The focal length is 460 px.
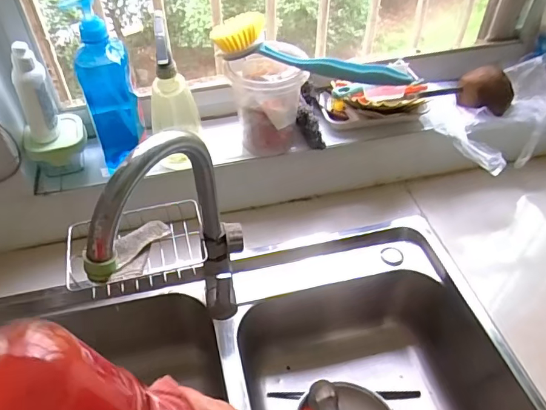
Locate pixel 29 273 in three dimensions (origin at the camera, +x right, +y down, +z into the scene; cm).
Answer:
(-40.6, 11.4, 73.5)

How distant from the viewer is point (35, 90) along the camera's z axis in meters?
0.618

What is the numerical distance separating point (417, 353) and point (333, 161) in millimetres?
356

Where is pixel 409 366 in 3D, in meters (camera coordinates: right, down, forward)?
(0.229, 0.272, 0.789)

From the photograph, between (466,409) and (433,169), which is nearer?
(466,409)

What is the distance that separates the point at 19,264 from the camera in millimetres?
723

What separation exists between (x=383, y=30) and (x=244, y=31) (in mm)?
588

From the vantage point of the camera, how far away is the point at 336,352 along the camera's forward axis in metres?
0.840

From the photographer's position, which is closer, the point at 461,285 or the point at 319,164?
the point at 461,285

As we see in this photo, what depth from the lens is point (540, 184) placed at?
1.065 metres

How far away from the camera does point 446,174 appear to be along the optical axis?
818mm

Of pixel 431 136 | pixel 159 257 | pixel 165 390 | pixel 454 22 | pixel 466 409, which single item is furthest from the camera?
pixel 454 22

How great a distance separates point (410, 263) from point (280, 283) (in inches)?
8.40

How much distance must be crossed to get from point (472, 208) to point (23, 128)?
75.3 centimetres

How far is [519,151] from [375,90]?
0.916 ft

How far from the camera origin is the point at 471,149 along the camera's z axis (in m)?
0.754

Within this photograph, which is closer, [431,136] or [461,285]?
[461,285]

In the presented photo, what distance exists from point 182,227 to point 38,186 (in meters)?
0.250

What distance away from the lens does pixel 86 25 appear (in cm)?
59.2

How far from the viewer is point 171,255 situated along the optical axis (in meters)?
0.629

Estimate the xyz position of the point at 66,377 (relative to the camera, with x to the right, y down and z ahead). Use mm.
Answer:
(-125, 105, 269)

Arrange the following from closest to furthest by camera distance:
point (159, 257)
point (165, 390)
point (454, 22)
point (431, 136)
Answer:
point (165, 390), point (159, 257), point (431, 136), point (454, 22)

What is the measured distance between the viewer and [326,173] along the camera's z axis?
0.834 meters
